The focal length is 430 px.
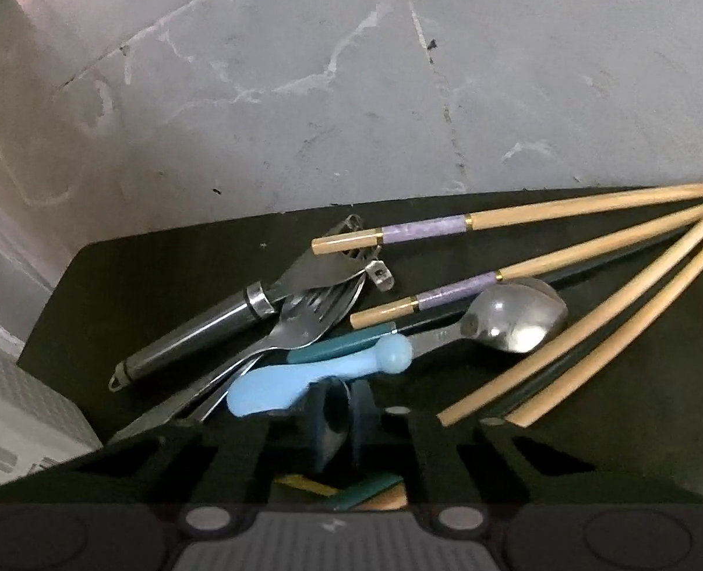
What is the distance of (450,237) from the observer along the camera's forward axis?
201 mm

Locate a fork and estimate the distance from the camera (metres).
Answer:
[313,315], 0.193 metres

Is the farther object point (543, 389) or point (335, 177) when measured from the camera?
point (335, 177)

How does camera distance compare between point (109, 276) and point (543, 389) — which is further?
point (109, 276)

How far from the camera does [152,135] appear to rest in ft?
0.73

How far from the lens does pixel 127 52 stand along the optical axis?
0.572 ft

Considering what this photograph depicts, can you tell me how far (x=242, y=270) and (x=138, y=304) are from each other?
8.6 cm

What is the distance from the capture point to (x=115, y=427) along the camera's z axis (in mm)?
213

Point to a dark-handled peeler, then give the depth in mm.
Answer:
[202,339], 208 mm

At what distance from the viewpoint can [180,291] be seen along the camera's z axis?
0.26 meters

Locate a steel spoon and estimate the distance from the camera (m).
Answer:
(511,321), 0.158 m

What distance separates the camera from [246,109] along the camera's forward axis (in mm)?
197

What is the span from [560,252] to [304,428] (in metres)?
0.13

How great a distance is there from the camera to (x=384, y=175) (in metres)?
0.21

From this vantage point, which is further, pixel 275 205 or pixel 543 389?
pixel 275 205

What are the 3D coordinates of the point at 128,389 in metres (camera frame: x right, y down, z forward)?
(-0.129, 0.061, 0.226)

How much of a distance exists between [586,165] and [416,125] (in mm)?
81

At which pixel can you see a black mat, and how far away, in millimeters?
(190, 280), 258 millimeters

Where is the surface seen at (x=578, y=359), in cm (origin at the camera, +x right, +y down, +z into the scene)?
(8.6, 2.8, 14.7)

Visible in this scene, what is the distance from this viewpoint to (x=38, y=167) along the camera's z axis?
0.892 feet

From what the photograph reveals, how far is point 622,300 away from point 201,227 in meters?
0.25

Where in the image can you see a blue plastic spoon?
(295,379)
